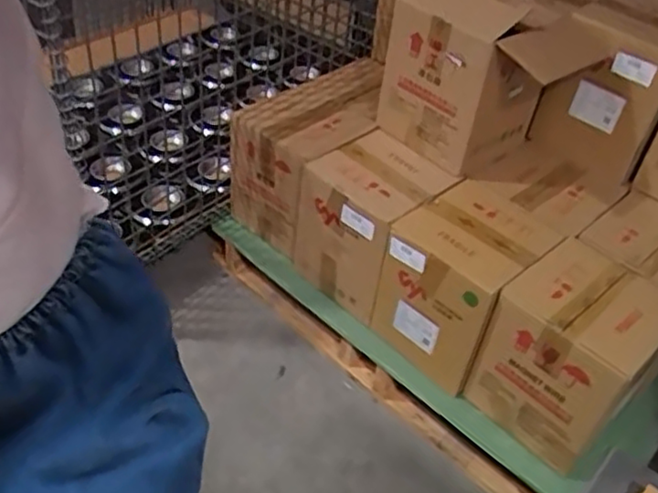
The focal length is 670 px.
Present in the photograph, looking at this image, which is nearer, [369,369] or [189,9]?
[369,369]

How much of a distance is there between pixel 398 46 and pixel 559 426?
71.2 cm

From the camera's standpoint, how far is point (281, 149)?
1.274 meters

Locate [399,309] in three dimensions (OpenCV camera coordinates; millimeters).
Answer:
(127, 113, 1199)

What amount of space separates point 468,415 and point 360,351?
23.2 cm

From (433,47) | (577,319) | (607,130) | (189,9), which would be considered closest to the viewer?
(577,319)

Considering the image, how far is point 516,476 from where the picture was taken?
115.8cm

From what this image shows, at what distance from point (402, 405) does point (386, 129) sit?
0.543 metres

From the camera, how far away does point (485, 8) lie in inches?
43.88

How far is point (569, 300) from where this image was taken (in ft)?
3.456

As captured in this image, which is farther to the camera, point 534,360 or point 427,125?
point 427,125

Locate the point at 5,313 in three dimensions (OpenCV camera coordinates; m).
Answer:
(-0.117, 0.024, 0.241)

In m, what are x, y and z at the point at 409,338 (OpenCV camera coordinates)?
(0.148, 0.168, 1.218)

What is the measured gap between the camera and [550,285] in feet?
3.532

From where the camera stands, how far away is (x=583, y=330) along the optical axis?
100.7 cm

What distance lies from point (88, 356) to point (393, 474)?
1045 mm

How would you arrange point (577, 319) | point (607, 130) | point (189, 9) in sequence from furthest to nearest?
point (189, 9), point (607, 130), point (577, 319)

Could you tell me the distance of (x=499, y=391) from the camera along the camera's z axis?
3.723 ft

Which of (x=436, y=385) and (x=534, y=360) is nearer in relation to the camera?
(x=534, y=360)

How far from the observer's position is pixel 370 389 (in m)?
1.320

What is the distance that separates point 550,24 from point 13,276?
1078mm

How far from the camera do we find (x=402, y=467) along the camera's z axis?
122.4cm
